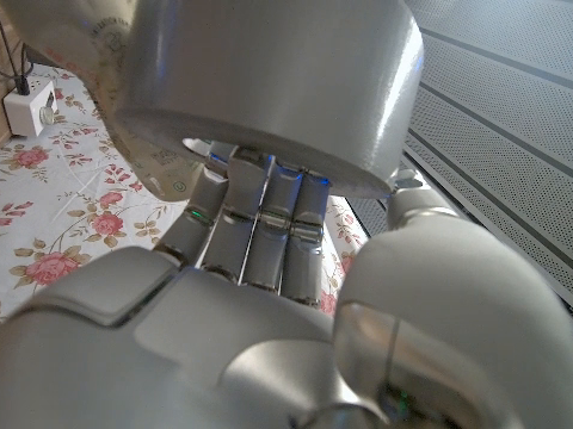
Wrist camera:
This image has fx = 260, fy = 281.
The distance of the spot at x=561, y=193 from the roll at pixel x=269, y=84 is about 123.5 cm.
The direct distance between the spot at x=294, y=232 and the spot at x=485, y=191 works out to 133.9 cm.
In camera coordinates, the roll at pixel x=269, y=84 has a depth of 7.1 cm.
In camera coordinates, the spot at x=561, y=193 has a depth of 91.7 cm.
The spot at x=67, y=184 has a depth from the camera of 50.3 cm.
